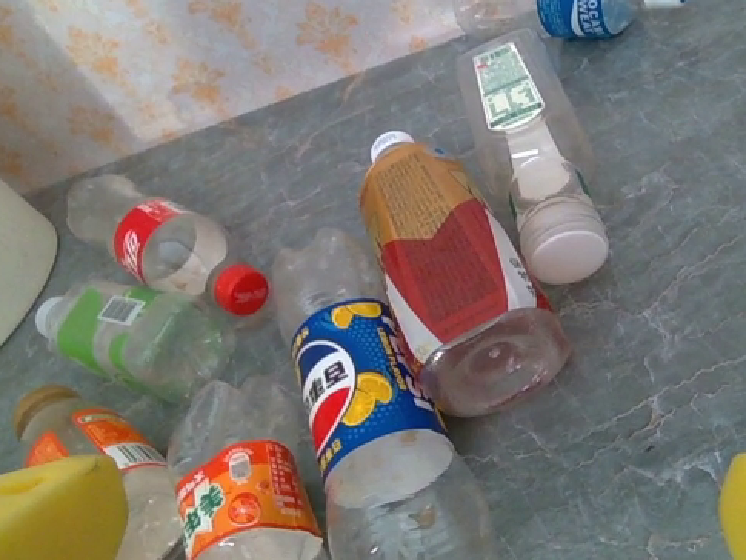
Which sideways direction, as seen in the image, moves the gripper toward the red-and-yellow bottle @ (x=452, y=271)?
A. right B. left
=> A. right
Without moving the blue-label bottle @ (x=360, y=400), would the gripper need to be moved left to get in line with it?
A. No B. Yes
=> B. Yes
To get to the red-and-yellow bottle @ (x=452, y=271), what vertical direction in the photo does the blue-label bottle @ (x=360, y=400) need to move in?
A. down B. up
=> B. up
